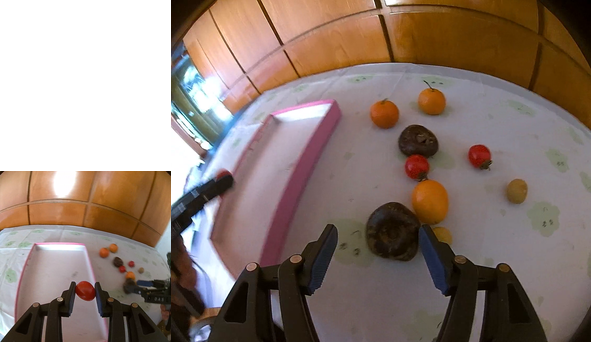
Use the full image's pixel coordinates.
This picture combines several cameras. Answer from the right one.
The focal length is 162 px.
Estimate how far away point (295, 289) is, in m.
0.051
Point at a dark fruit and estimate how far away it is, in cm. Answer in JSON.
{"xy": [393, 231], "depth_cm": 11.8}
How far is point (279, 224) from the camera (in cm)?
15.4
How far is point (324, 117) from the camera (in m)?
0.208
